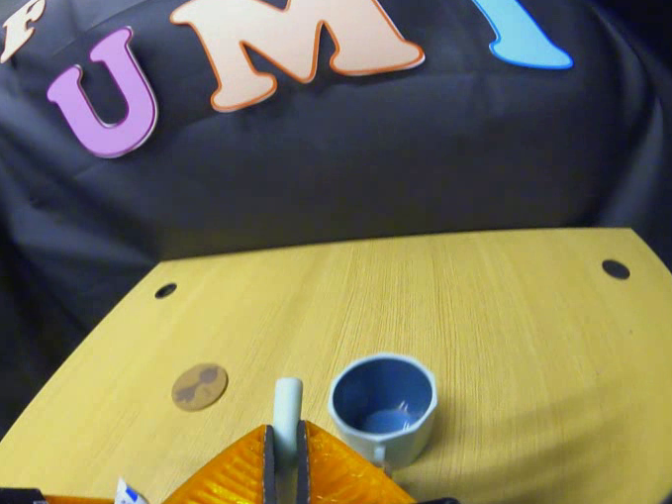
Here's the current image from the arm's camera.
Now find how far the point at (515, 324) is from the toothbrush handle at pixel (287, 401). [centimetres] 33.8 cm
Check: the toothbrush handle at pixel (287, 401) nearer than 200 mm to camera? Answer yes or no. yes
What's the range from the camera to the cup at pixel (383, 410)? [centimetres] 25.5 cm
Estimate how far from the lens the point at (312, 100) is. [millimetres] 465 mm
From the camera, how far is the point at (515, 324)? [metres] 0.350 m
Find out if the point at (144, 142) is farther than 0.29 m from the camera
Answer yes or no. yes
